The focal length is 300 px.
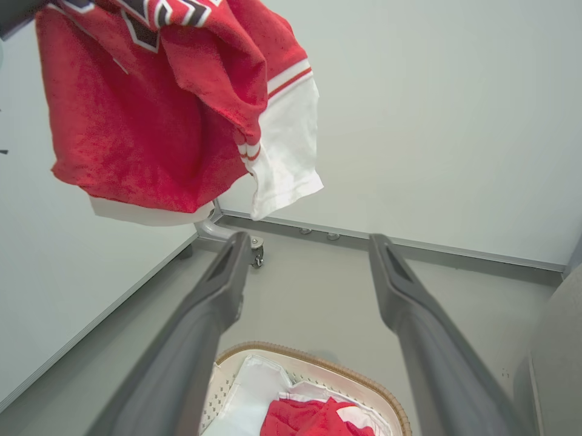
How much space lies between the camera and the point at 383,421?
0.396 metres

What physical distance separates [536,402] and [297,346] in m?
0.400

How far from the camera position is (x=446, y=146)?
23.22 inches

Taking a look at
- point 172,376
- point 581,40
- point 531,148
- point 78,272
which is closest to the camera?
point 172,376

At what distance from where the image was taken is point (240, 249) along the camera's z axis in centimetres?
10.1

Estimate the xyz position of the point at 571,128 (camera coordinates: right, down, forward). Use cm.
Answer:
(48.5, -15.5, 48.4)

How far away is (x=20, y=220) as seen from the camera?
1.661ft

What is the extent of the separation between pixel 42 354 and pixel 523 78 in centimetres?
100.5

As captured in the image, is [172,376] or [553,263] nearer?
[172,376]

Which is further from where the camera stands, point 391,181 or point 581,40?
point 391,181

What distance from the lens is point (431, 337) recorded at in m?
0.068

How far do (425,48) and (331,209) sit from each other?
41.9cm

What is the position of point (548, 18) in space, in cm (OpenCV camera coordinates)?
(39.5, -30.7, 42.4)

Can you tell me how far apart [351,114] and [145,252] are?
590mm

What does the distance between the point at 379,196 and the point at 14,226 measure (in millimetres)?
720

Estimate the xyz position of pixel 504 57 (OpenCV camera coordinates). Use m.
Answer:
(0.357, -0.268, 0.475)

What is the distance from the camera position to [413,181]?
659mm

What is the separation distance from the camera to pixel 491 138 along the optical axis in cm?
54.7

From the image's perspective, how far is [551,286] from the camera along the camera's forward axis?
2.132 ft

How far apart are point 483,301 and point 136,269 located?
810mm

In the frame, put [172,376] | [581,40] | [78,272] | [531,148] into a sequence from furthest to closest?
[78,272], [531,148], [581,40], [172,376]

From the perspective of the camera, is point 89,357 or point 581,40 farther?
point 89,357

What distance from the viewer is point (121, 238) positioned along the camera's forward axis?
68.2 centimetres
